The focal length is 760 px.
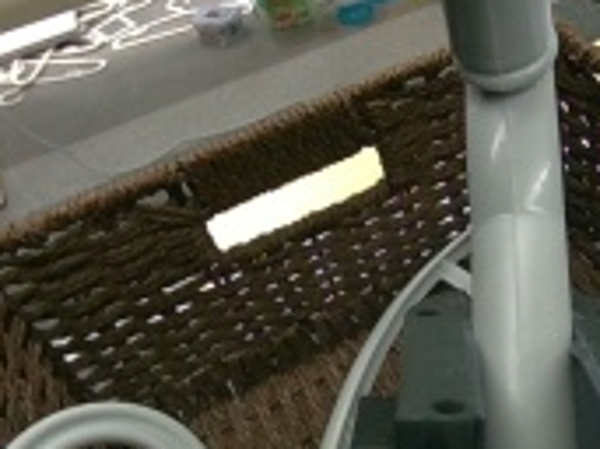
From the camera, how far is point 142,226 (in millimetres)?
316

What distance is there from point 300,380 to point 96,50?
195.0cm

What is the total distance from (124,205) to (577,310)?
23.0 cm

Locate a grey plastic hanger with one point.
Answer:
(517, 285)

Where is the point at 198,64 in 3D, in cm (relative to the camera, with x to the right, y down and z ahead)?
(-23.7, -38.7, 199.7)

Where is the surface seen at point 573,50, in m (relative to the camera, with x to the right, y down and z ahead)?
(0.113, -0.072, 0.307)

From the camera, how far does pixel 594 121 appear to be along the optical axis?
31.2 cm

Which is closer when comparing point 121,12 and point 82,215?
point 82,215

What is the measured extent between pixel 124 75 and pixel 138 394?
1.77m

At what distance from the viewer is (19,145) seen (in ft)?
6.22

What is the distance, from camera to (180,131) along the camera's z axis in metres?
1.80

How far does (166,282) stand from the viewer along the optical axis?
1.091ft

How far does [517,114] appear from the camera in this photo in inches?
4.56

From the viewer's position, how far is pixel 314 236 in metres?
0.35

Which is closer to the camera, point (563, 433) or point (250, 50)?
point (563, 433)

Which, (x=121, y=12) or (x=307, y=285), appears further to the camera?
(x=121, y=12)

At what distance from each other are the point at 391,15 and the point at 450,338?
1985 millimetres

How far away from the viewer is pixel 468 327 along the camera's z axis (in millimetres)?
103
